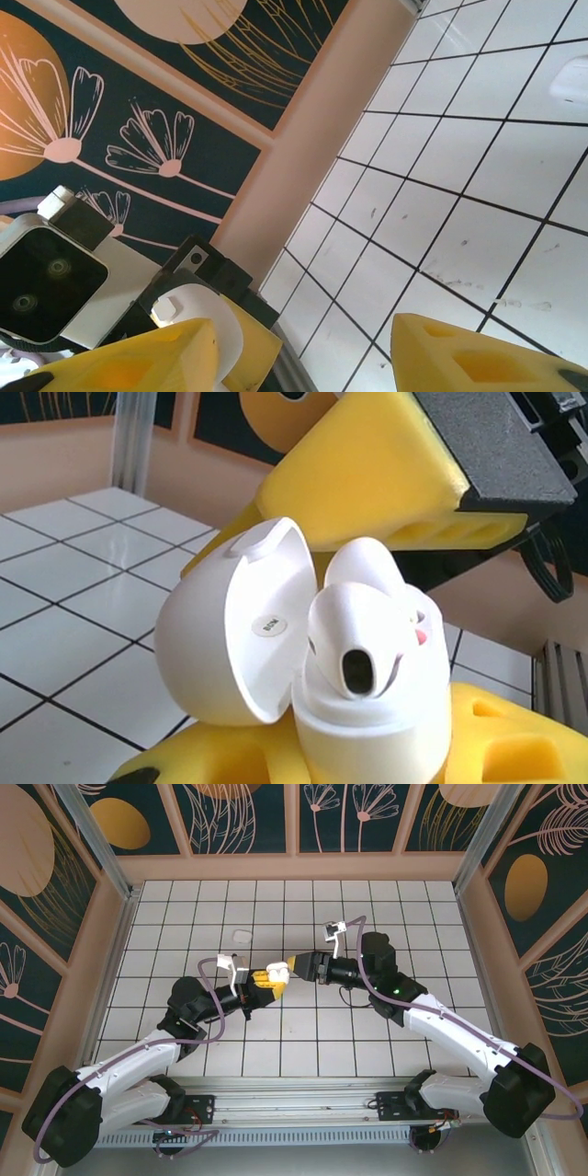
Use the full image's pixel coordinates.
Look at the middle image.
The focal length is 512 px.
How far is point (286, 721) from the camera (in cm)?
7.2
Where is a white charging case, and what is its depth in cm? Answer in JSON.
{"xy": [374, 732], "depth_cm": 5.9}
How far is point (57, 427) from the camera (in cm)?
71.5
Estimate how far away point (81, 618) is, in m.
0.511
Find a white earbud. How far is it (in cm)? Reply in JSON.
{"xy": [360, 637], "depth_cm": 5.9}
